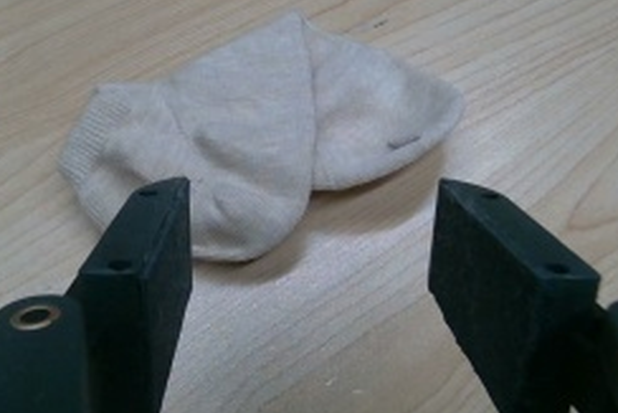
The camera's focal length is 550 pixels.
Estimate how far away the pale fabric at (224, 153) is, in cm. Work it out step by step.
Physical size ≈ 12.3 cm
Edges: (85, 208), (425, 76)
Apparent size = sqrt((425 - 85)^2 + (208 - 76)^2) = 365 px
Depth = focal length * physical size / apparent size = 550 * 12.3 / 365 = 18.5 cm
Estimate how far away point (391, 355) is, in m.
0.15
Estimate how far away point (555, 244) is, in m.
0.08
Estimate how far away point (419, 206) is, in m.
0.17
